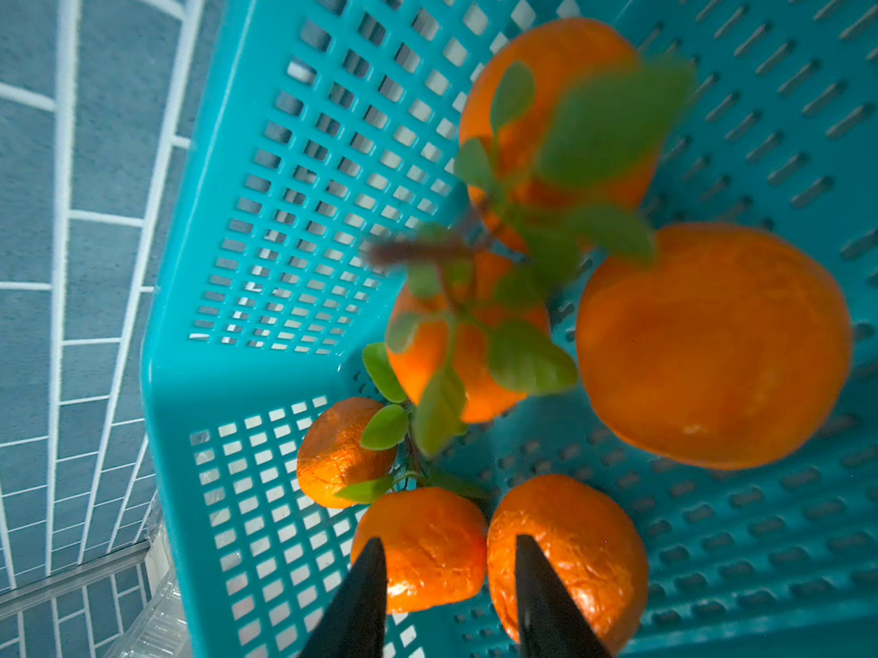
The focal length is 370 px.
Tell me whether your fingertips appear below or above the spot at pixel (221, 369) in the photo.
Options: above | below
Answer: below
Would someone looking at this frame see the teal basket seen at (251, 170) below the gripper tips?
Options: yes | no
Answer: no
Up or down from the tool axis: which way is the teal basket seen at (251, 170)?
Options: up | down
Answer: up
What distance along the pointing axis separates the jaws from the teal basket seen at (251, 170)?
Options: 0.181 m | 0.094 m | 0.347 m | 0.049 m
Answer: 0.094 m
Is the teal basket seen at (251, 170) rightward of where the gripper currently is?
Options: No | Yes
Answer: No
